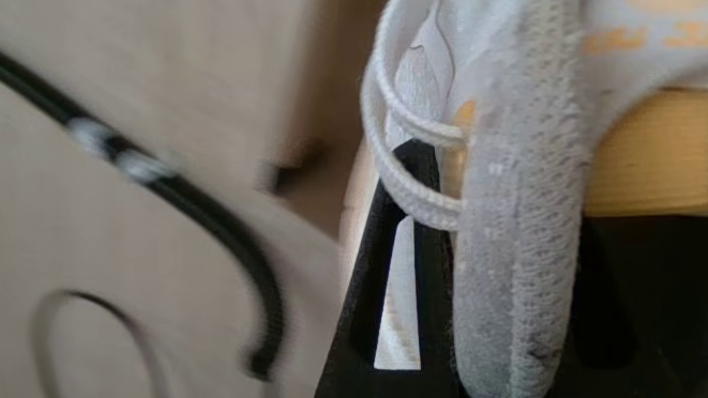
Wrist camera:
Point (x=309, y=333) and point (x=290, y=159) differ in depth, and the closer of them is point (x=290, y=159).
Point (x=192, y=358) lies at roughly 55 cm from the camera.
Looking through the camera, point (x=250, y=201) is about 44 cm away.
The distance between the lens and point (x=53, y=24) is 48 cm.
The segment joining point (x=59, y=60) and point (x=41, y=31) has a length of 2 cm.
